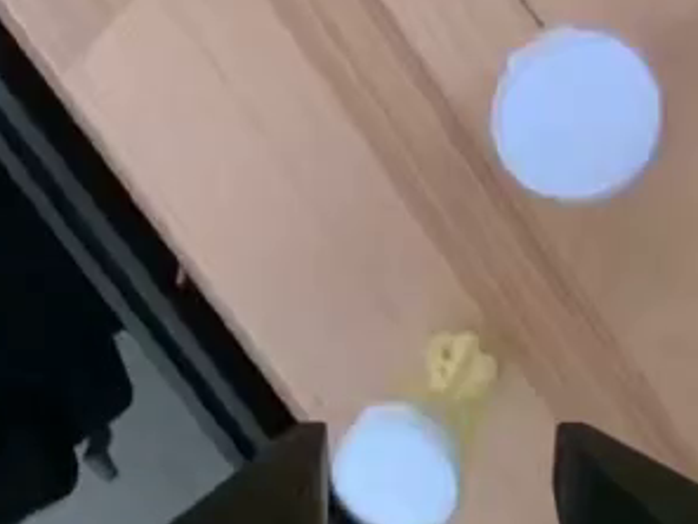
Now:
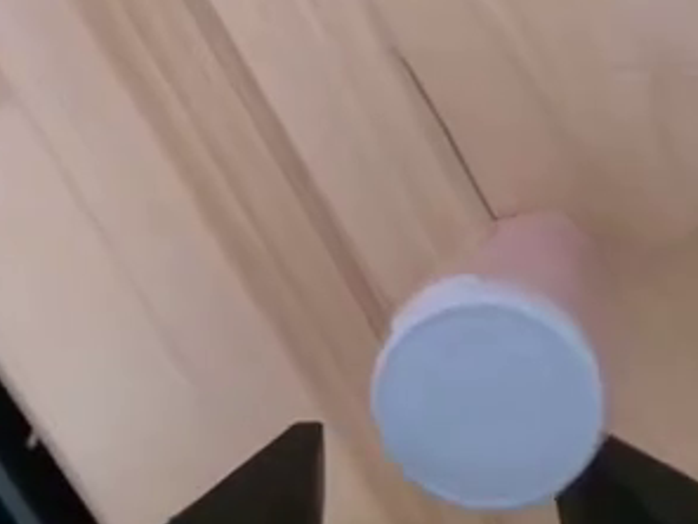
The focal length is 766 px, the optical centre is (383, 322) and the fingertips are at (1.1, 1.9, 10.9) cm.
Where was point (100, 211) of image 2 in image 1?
[224, 63]
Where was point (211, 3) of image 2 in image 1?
out of view
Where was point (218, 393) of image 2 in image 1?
[333, 214]
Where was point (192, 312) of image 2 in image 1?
[304, 143]
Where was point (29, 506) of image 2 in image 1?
[193, 334]
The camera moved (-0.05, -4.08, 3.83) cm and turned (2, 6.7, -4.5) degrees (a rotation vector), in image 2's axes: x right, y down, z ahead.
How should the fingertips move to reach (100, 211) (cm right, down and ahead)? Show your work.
Same point in image 1: (224, 63)
Lens distortion: small
Corrected for the turn = (224, 63) rotated by (-2, -6.7, 4.5) degrees = (151, 70)
Disparity in y = 70 - 211 = -141 px
Pixels from centre = 70 - 322 = -252 px
Depth = (focal length * move down - pixels from centre * move ahead) / disparity = (766 * (-4.08) - (-252) * 3.83) / (-141) = (-3125.28 - (-965.16)) / (-141) = -2160.12 / (-141) = 15.3 cm
Right of the camera = (x - centre x) * depth / focal length = (100 - 383) * 15.3 / 766 = -5.7 cm
Down from the camera = (y - centre y) * depth / focal length = (211 - 322) * 15.3 / 766 = -2.2 cm
Offset = (right, down, depth) - fingertips = (-5.7, -2.2, 15.3) - (1.1, 1.9, 10.9) = (-6.8, -4.1, 4.4) cm
Between the fingers? no
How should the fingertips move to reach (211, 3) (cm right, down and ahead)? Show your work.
Same point in image 1: out of view, so can't triangulate
Depth by eye ~ 14.1 cm
Right of the camera = (x - centre x) * depth / focal length = (211 - 383) * 14.1 / 766 = -3.2 cm
Down from the camera = (y - centre y) * depth / focal length = (3 - 322) * 14.1 / 766 = -5.9 cm
Offset = (right, down, depth) - fingertips = (-3.2, -5.9, 14.1) - (1.1, 1.9, 10.9) = (-4.3, -7.8, 3.2) cm
Between the fingers? no
